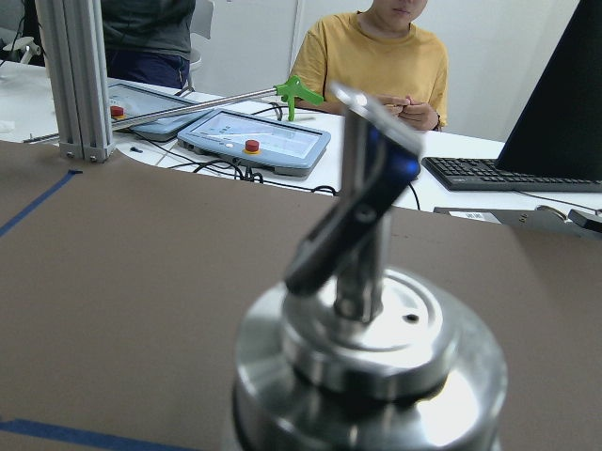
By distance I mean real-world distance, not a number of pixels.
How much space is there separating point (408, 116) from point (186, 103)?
59.6 cm

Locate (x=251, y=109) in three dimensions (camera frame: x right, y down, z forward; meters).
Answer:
(-0.134, -0.304, 1.152)

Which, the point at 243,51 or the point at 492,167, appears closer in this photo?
the point at 492,167

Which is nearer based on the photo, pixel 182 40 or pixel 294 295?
pixel 294 295

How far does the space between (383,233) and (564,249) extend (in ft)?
1.769

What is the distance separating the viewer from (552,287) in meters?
0.515

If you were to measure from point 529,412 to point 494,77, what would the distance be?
2299 mm

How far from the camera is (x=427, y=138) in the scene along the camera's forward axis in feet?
3.914

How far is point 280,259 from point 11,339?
0.838 ft

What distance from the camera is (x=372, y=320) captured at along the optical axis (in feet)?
0.598

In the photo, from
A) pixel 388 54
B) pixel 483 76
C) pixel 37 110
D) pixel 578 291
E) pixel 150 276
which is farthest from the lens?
pixel 483 76

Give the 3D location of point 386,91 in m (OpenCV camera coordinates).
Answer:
(0.259, -0.409, 1.341)

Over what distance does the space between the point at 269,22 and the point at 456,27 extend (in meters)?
0.948

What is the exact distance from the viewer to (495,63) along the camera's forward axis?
7.399 ft

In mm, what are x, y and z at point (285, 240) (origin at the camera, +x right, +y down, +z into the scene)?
(-20, 19, 519)

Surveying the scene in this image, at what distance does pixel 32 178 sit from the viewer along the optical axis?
0.551 metres

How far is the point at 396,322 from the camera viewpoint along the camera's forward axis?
0.182 meters

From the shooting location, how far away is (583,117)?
0.651m

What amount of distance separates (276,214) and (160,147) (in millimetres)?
455

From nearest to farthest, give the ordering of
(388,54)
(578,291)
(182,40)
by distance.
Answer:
(578,291), (388,54), (182,40)

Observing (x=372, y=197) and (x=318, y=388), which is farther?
(x=318, y=388)

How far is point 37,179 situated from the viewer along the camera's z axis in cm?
55.0

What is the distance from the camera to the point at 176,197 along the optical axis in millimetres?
563
